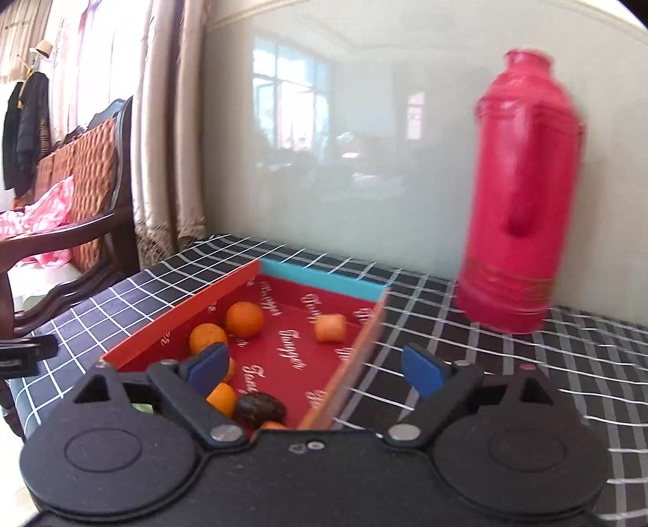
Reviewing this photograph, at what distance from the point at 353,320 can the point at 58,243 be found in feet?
2.104

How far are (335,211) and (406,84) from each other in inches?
10.43

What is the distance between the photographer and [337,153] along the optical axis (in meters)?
0.506

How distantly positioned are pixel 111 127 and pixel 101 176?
145mm

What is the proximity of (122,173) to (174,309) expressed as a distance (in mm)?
613

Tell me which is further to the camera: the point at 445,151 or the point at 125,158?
the point at 125,158

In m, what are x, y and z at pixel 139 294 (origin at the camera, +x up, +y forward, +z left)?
(-0.029, 0.392, 0.263)

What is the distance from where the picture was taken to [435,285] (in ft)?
1.452

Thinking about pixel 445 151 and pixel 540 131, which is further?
pixel 445 151

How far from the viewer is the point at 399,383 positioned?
26.1 cm

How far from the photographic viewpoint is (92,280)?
2.082 ft

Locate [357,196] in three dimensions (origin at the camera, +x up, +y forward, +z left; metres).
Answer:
(0.139, 0.516, -0.073)

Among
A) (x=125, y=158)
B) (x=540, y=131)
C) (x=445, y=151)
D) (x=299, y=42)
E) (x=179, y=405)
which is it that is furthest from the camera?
(x=125, y=158)

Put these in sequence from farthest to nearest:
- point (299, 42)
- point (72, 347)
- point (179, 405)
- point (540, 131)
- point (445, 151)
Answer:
point (299, 42)
point (445, 151)
point (72, 347)
point (540, 131)
point (179, 405)

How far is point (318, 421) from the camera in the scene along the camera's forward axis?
174 mm

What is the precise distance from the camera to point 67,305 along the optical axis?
56.0cm

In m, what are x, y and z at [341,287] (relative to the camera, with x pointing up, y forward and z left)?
(-0.013, 0.338, -0.028)

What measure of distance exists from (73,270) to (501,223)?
3.456 ft

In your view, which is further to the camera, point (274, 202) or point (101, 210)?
point (101, 210)

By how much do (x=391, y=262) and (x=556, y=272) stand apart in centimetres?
28.7

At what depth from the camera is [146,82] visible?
0.469 metres

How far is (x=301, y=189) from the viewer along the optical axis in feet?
1.857

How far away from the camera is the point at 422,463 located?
47 millimetres
